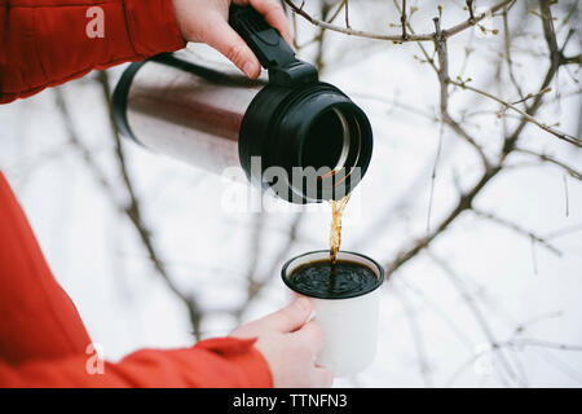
distance from camera to the thermos flask @ <250, 117> - 0.585 metres
the white enamel mug @ <344, 317> range from camera - 0.575 metres
which farther point <347, 180> vs point <145, 86> - Point <145, 86>
